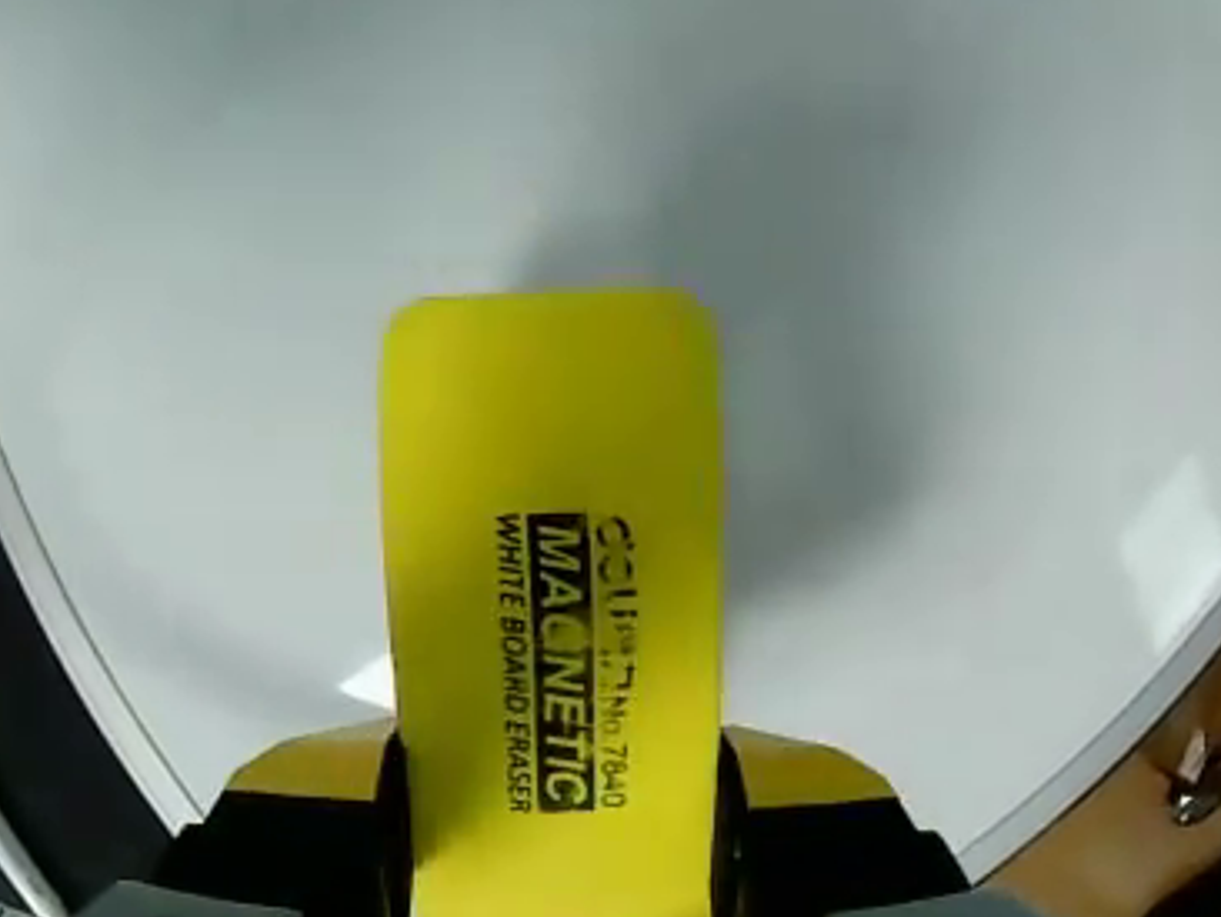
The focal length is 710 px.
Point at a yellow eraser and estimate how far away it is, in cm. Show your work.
Position in the image: (548, 421)
Edge pixels: (391, 626), (718, 626)
Apparent span = 718 - 391 = 327 px
Actual span ~ 4.3 cm
Distance = focal length * actual span / apparent span = 710 * 4.3 / 327 = 9.3 cm
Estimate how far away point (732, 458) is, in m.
0.167
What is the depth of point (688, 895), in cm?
8.4
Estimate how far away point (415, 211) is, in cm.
17.2
